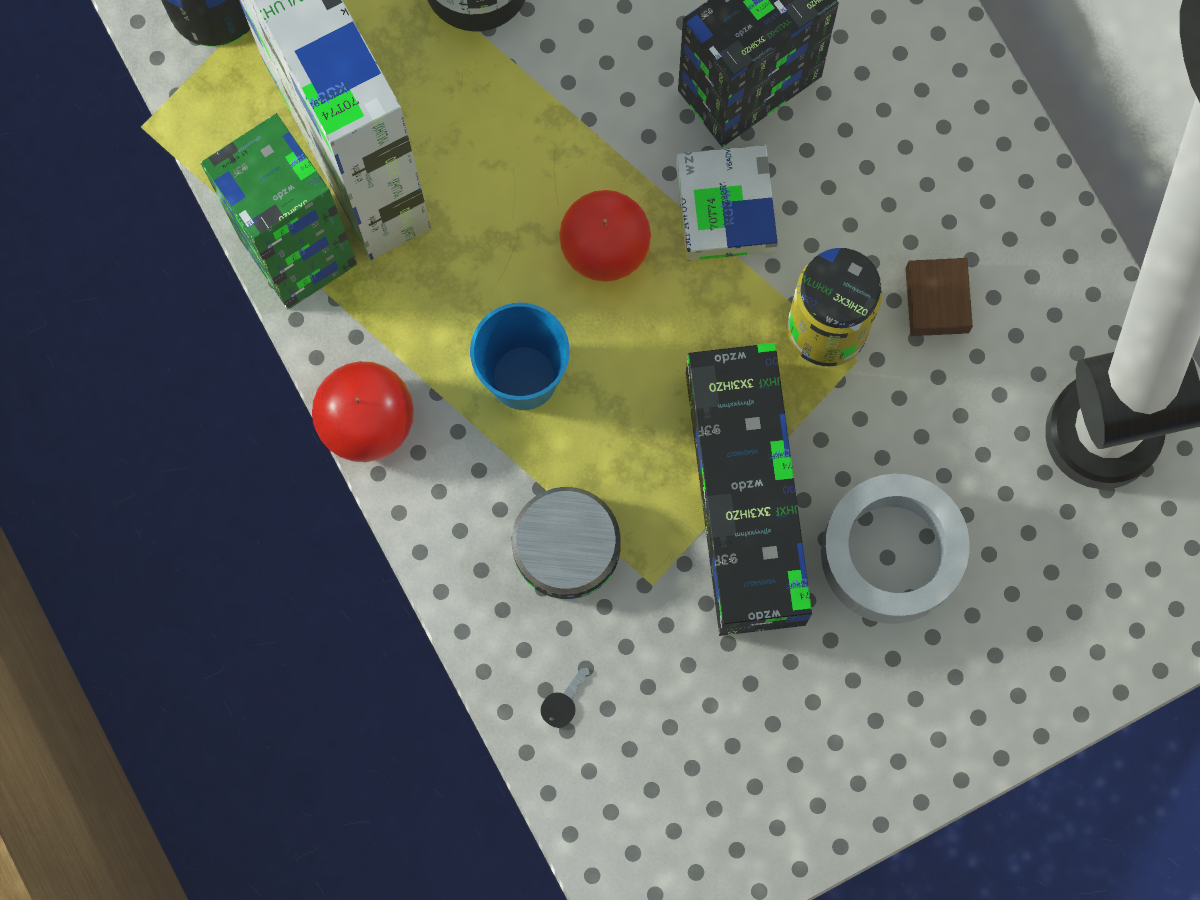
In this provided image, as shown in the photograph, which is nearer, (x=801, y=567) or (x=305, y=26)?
(x=305, y=26)

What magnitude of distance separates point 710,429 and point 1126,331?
1.137ft

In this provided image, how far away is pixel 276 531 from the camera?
268.6 centimetres

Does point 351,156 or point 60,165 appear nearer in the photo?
point 351,156

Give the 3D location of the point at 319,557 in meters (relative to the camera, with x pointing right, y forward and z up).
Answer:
(-0.287, 2.681, -0.110)

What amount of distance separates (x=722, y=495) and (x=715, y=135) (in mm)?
315

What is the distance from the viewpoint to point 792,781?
6.688ft

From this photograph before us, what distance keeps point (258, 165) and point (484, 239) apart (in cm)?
26.1

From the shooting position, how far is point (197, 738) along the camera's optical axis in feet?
8.68

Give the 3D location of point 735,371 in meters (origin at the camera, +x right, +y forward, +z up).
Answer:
(0.105, 2.027, 0.061)

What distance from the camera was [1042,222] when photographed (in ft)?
6.97

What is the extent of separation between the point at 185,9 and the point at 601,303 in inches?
15.85

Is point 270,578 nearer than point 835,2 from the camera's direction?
No

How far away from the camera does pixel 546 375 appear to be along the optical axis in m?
2.10

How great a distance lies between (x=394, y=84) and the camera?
7.050 feet

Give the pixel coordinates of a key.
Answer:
(562, 703)

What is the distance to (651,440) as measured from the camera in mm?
2091

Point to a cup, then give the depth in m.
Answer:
[520,354], 2.101 m

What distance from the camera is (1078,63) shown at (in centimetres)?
213.9
